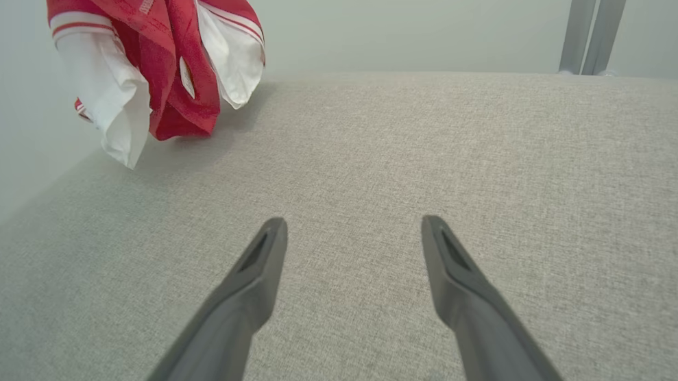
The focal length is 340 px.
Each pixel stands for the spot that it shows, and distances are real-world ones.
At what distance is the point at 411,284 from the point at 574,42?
0.597m

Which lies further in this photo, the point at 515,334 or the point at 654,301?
the point at 654,301

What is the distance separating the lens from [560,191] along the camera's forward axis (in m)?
0.221

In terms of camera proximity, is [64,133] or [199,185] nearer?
[199,185]

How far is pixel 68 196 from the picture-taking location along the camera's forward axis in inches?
15.12

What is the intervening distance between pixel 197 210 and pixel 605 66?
0.677 m

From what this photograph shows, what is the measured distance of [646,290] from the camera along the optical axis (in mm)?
163

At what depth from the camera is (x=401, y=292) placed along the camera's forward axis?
0.194 metres

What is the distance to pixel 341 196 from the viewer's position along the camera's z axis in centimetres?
26.4

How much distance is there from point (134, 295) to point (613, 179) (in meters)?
0.347

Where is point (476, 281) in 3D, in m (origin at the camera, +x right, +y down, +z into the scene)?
(0.033, 0.022, 0.081)

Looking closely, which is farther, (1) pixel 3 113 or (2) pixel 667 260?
(1) pixel 3 113

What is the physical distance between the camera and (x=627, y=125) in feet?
0.847

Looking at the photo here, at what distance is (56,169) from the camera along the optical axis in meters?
0.724

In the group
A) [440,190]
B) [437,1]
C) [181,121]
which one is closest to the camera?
[440,190]

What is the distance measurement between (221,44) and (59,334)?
0.289 metres

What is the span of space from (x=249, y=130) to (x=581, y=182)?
0.313 meters

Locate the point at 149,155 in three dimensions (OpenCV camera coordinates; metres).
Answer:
(-0.222, -0.041, 0.399)

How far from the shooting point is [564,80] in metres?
0.345

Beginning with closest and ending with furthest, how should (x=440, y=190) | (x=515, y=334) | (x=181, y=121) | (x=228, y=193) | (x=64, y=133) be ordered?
(x=515, y=334) < (x=440, y=190) < (x=228, y=193) < (x=181, y=121) < (x=64, y=133)

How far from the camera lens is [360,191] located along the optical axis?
10.40 inches

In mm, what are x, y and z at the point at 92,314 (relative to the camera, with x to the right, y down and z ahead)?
(-186, 94, 250)

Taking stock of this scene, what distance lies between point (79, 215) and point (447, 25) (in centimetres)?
65.3
